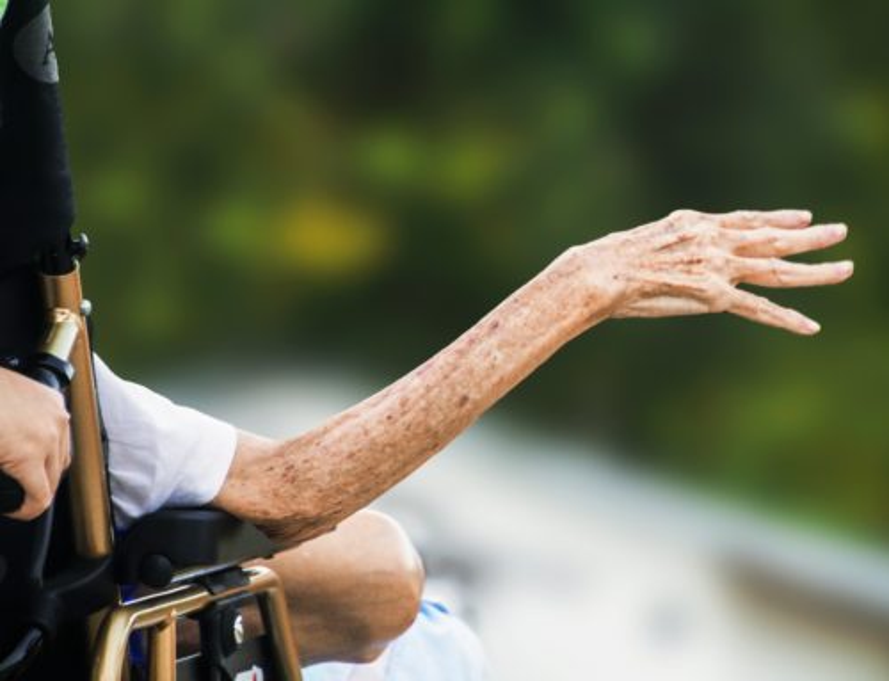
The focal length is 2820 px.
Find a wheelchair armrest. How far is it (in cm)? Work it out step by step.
Pixel: (185, 544)
Edge pixels: (116, 555), (265, 536)
Apparent size = √((265 − 116)² + (555 − 536)²) = 150 px
True size ≈ 11.0 cm
Depth = focal length × true size / apparent size = 2820 × 11.0 / 150 = 206.8 cm
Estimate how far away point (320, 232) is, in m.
2.94
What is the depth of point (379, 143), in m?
2.95
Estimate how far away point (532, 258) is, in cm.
297.4
